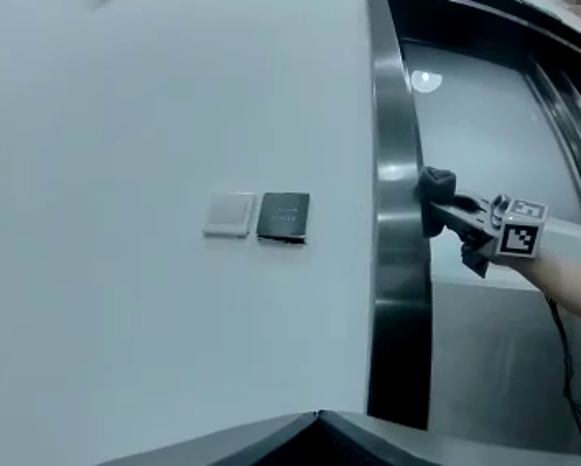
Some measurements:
<question>Relative to the surface at [542, 422], how far back does the surface at [157, 94] sit?</question>
<answer>14.3 in</answer>
<question>is the surface at [232, 111] closer than 12 in to the camera</question>
<answer>nope</answer>
<question>Tell me the distance from the viewpoint to the surface at [226, 417].</question>
<answer>12.4 in</answer>
<question>How far back from the lens is the surface at [499, 330]?</question>
<answer>17.2 in</answer>
<question>How much distance lies between the surface at [436, 279] and the surface at [542, 422], point to point?</question>
<answer>19.0 in</answer>
